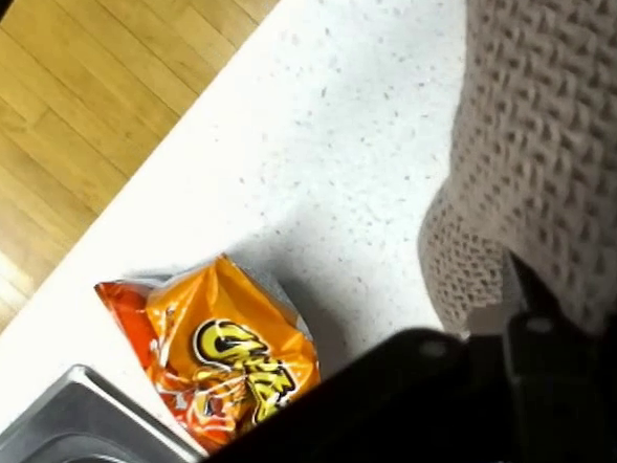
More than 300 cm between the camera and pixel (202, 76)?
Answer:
No.
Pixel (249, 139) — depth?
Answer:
Roughly 36.7 cm.
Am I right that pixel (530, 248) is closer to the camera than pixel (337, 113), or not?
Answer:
Yes.
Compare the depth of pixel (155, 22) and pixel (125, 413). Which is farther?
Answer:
Pixel (155, 22).
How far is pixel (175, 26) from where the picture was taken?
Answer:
Roughly 131.6 cm.
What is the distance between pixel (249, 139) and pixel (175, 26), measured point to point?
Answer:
Roughly 101.4 cm.
